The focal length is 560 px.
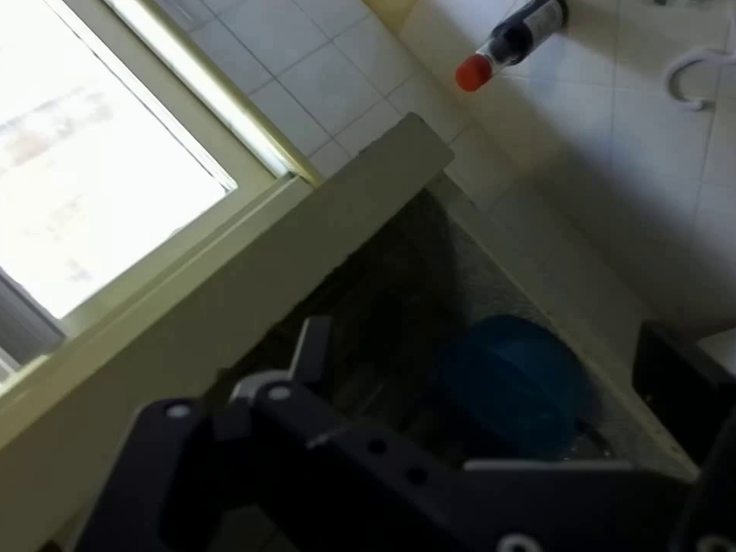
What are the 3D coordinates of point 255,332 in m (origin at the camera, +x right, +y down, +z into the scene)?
(-0.062, 0.031, 0.311)

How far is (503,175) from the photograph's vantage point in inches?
32.13

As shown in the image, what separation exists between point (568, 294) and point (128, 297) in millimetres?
577

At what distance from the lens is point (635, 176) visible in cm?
71.1

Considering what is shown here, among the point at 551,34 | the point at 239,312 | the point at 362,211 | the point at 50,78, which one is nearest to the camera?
the point at 239,312

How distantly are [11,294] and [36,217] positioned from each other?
0.441ft

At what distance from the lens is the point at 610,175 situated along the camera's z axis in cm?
73.3

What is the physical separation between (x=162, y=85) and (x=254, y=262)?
0.535 meters

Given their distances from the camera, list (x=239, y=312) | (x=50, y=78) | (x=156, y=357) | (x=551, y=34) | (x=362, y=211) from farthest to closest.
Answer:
(x=50, y=78) → (x=551, y=34) → (x=362, y=211) → (x=239, y=312) → (x=156, y=357)

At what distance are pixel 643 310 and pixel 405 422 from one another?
1.742ft

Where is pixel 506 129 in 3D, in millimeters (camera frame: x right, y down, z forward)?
(197, -207, 797)

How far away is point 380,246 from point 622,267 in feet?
1.623

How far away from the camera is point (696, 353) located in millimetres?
133

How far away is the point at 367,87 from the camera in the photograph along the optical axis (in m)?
0.778

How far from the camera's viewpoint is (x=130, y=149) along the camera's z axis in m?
0.734

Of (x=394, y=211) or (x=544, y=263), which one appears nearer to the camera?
(x=394, y=211)

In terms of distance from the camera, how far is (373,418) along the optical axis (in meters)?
0.467

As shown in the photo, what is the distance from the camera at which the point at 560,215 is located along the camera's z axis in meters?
0.832

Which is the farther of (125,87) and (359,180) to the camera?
(125,87)

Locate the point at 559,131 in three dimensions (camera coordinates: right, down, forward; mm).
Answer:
(253, -191, 740)

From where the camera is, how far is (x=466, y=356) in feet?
1.393

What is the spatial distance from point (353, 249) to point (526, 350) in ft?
0.501

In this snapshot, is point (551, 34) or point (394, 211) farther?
point (551, 34)
